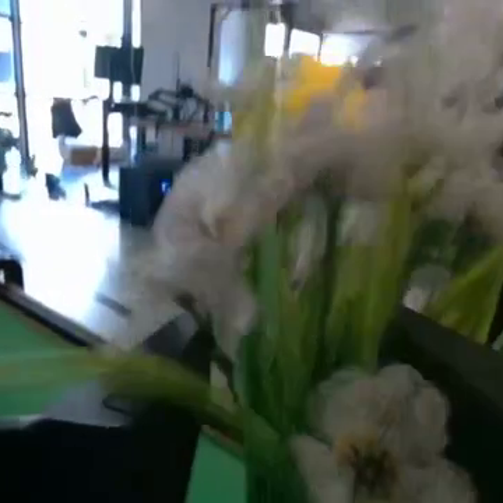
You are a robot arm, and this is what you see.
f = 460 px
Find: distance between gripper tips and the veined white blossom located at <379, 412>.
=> approximately 35 millimetres
